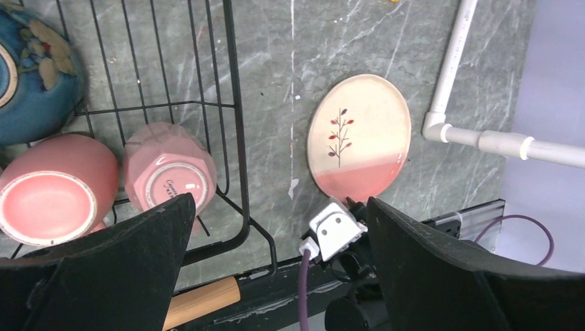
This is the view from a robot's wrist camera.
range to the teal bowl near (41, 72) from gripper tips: 225 mm
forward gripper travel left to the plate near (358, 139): 259 mm
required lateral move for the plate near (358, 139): right
